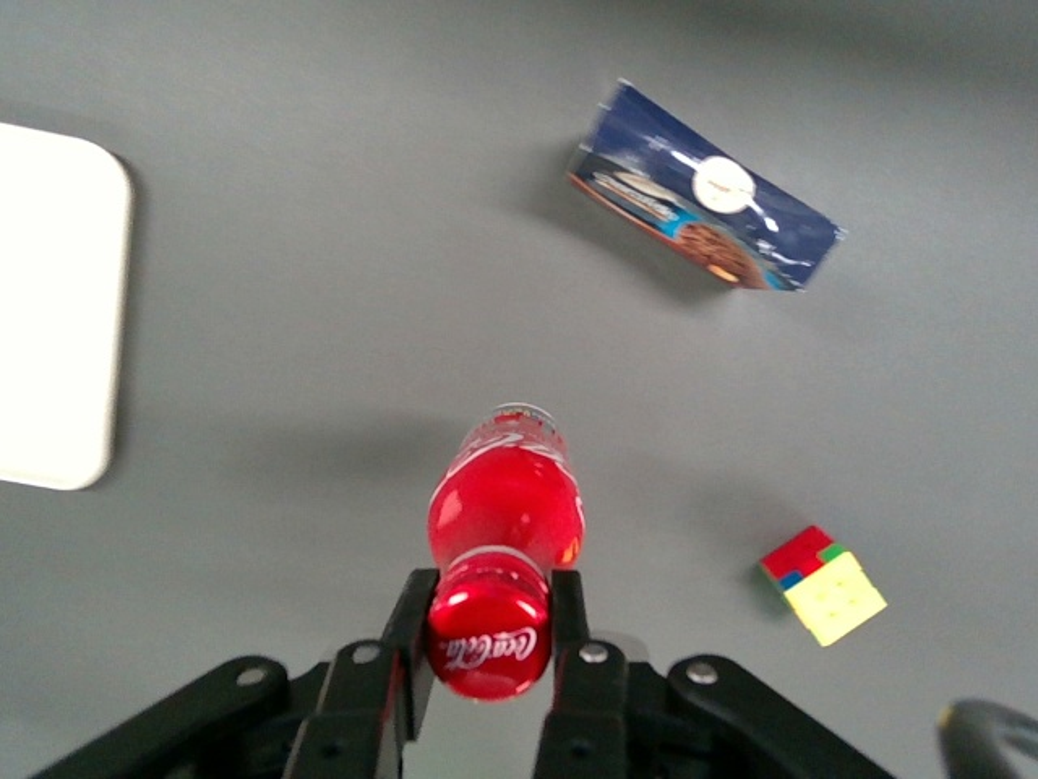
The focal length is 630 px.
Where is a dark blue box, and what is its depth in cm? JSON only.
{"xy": [706, 189], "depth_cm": 34.9}
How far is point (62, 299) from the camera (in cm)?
47.3
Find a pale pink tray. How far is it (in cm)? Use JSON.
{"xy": [49, 309], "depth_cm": 47.4}
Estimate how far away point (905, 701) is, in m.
0.544
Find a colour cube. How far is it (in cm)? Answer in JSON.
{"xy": [826, 585], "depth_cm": 46.3}
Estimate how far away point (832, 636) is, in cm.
46.9
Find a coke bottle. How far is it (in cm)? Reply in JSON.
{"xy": [505, 516], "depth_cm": 17.8}
